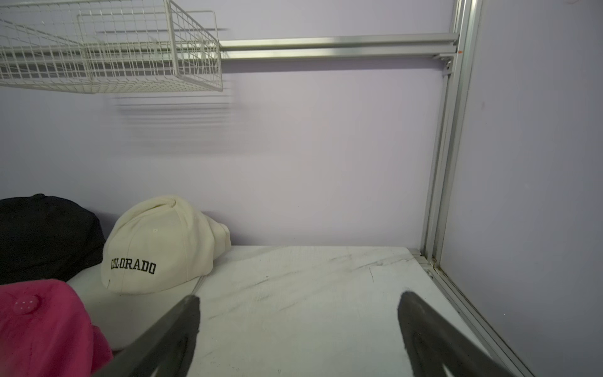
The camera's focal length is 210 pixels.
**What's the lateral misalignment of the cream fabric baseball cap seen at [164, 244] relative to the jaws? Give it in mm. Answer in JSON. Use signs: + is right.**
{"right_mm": -219}

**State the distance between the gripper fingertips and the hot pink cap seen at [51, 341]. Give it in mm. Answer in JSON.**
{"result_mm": 263}

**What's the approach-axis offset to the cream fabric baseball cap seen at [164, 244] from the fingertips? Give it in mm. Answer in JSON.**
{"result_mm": 201}

